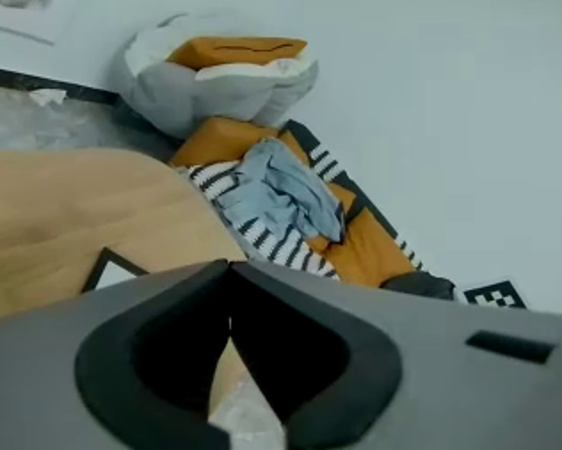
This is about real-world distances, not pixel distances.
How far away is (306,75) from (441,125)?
714 mm

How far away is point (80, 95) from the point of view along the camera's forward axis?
96.3 cm

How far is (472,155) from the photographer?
45.98 inches

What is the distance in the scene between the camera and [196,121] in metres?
0.855

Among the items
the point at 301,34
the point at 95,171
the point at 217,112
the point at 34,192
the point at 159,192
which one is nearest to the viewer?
the point at 34,192

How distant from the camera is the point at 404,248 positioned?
1.353 meters

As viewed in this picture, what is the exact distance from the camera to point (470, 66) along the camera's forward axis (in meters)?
1.041

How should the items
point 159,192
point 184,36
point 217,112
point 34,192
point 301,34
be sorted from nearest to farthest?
point 34,192 < point 159,192 < point 217,112 < point 184,36 < point 301,34

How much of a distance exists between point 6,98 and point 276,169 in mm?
1172

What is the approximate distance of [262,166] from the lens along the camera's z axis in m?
1.025

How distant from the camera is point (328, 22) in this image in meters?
1.146

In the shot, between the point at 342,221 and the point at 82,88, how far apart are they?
136.3 cm

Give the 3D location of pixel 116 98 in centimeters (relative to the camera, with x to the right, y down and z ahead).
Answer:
(-87.7, -63.7, 114.4)

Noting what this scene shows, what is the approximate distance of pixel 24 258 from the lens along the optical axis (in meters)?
0.261

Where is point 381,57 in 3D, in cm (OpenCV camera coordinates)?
(53.5, -77.5, 114.3)

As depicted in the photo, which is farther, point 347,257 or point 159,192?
point 347,257

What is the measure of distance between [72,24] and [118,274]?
1020mm

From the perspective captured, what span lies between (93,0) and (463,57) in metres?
1.668

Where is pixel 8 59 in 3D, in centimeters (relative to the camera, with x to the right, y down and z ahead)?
(-103.4, -55.0, 55.4)

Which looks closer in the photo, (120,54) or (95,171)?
(95,171)

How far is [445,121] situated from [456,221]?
1.550 feet

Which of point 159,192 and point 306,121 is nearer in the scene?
point 159,192

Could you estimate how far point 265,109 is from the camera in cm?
94.5
